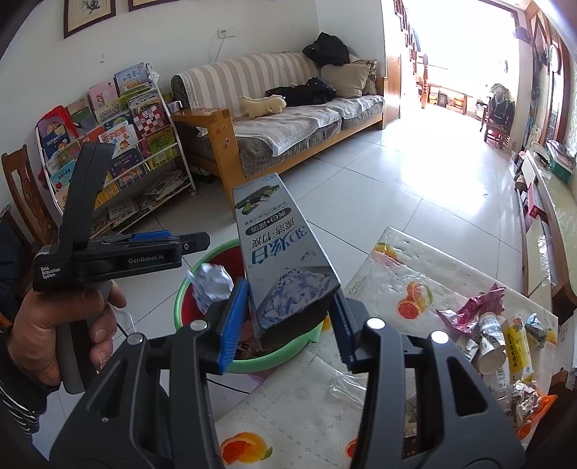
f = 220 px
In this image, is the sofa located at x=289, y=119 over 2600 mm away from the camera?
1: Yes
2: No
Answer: 2
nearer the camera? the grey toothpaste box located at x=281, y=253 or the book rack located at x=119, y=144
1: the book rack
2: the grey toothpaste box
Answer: 2
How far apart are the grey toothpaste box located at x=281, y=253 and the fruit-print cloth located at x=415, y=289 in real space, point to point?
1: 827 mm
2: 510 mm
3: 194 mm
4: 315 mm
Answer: 4
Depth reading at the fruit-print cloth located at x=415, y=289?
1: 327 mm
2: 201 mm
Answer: 1
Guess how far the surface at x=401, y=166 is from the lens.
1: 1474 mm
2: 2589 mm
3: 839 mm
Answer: 1
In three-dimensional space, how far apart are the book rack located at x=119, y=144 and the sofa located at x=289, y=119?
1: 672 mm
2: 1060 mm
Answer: 2
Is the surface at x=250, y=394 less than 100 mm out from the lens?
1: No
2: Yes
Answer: 1
